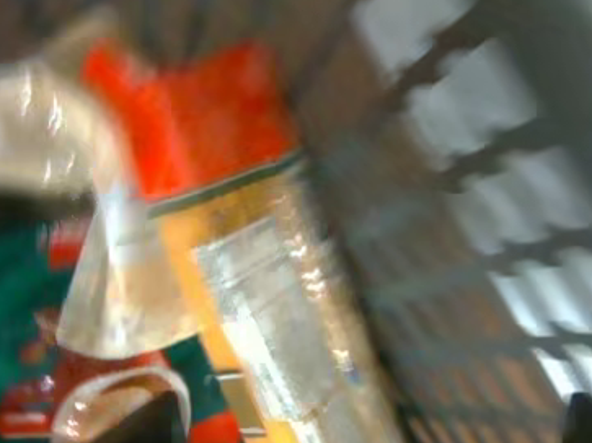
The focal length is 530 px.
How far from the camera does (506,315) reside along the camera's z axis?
0.20 meters

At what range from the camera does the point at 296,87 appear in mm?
250

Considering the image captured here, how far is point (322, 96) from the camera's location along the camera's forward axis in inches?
9.34

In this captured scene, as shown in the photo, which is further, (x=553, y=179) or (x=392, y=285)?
(x=392, y=285)

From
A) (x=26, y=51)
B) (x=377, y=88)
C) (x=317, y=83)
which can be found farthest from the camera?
(x=26, y=51)

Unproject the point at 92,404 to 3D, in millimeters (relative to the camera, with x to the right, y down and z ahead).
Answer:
(-88, 80, 246)

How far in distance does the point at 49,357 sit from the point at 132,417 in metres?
0.18

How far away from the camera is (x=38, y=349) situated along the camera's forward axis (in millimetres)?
243

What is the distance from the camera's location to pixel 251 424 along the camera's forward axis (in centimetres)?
24.1

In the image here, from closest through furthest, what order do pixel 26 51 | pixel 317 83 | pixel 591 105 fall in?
pixel 591 105
pixel 317 83
pixel 26 51

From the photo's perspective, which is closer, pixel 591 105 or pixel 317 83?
pixel 591 105

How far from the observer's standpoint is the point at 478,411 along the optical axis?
0.830 ft

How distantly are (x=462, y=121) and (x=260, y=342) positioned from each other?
122 millimetres

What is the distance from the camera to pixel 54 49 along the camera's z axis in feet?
0.95

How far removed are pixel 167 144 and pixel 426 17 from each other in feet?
0.37

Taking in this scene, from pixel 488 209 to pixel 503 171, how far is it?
19 millimetres

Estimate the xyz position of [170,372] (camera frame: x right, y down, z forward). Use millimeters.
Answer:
(-57, 70, 256)

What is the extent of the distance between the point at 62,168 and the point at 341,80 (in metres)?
0.13

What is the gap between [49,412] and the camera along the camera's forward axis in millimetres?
240

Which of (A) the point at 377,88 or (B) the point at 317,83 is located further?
(B) the point at 317,83

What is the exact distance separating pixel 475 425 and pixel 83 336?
0.625 feet

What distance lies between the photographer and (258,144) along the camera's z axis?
239mm

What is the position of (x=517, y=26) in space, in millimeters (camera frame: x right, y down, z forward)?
(61, -54, 139)
